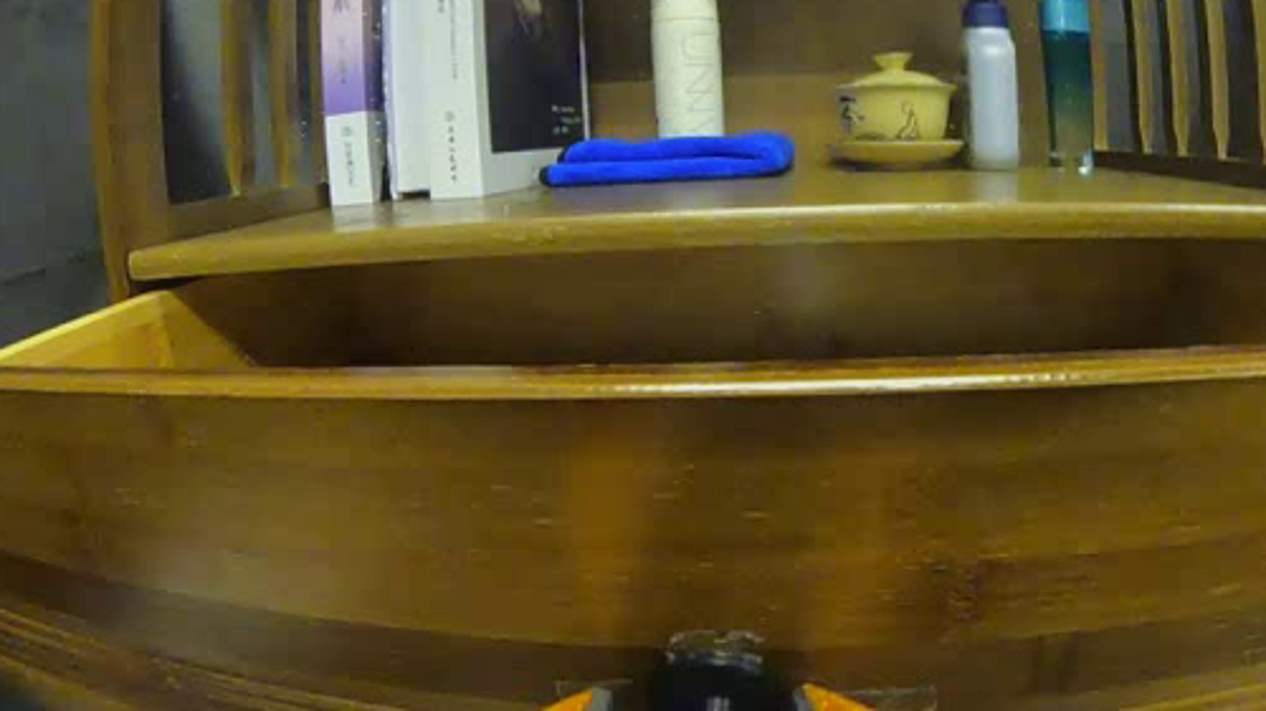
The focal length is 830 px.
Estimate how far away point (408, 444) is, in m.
0.132
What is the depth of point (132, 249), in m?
0.304
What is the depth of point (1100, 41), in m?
0.511
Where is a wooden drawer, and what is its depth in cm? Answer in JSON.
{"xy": [1163, 507], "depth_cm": 12.5}
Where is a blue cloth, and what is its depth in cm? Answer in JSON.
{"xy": [679, 158], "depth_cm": 47.7}
